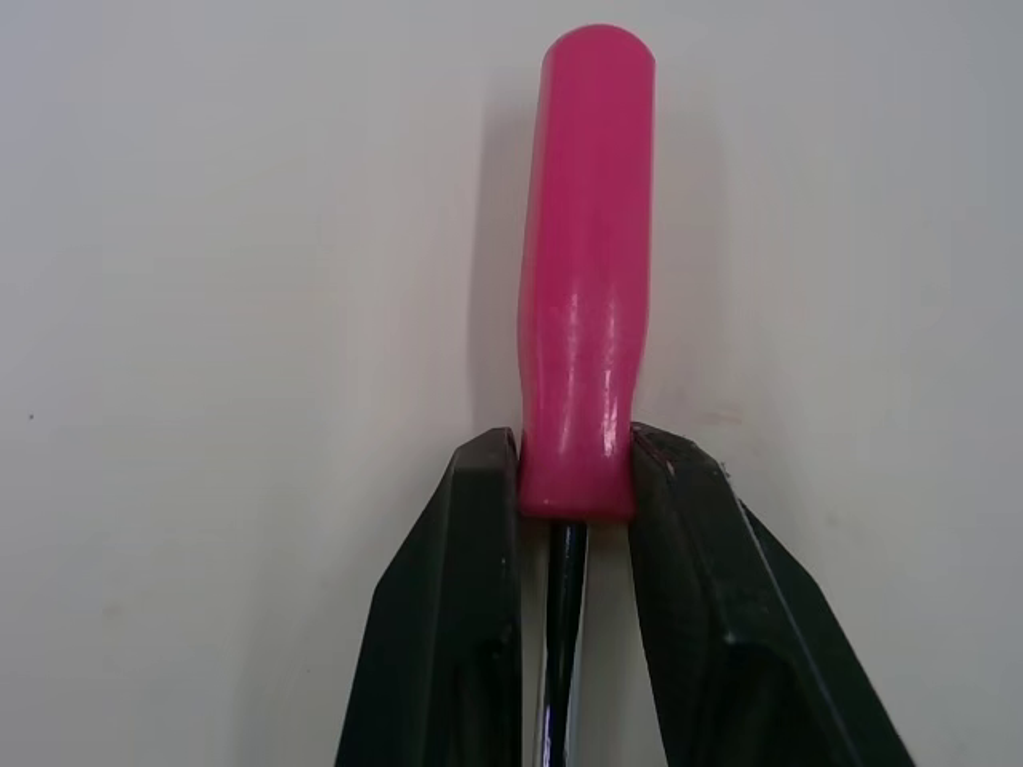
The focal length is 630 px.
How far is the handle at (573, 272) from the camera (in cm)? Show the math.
Actual size ≈ 1.9 cm
Opposite edges: (524, 270), (648, 275)
Apparent size = √((648 - 524)² + (275 - 270)²) = 124 px
Distance = focal length × actual size / apparent size = 630 × 1.9 / 124 = 9.7 cm
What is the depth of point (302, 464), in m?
0.10
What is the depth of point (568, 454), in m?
0.09
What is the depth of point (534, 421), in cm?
9.0
